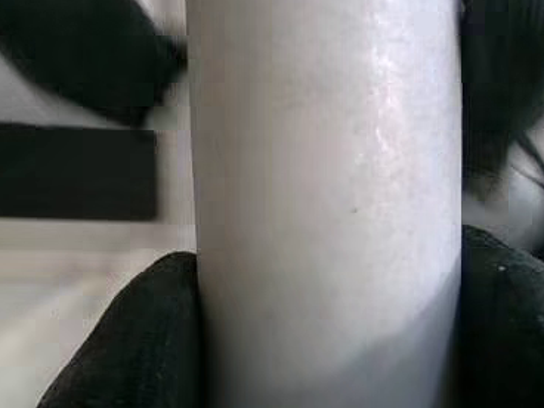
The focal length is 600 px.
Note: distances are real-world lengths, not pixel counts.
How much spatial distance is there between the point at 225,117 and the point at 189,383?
34 mm

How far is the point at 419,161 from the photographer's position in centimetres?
7.5

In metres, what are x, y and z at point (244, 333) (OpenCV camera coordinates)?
(-0.003, 0.016, 0.077)

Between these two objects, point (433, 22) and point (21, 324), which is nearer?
point (433, 22)

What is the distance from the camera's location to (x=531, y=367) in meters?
0.063

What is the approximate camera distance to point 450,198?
0.258 ft

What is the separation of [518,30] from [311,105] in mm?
35

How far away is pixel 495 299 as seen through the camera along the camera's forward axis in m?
0.073

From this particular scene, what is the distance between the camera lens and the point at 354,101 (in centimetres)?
7.2

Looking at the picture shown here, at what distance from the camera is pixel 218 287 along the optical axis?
3.14 inches

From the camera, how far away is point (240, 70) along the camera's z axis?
7.5 cm

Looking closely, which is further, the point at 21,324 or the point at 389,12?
the point at 21,324

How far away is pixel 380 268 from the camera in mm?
73

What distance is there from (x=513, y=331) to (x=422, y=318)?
0.037ft

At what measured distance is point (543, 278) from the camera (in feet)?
0.239

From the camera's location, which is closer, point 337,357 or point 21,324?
point 337,357

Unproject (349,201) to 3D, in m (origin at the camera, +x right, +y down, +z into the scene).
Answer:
(0.009, 0.000, 0.073)

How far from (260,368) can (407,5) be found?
0.048 m

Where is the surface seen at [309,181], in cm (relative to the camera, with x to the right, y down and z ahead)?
(0.5, -0.3, 7.3)
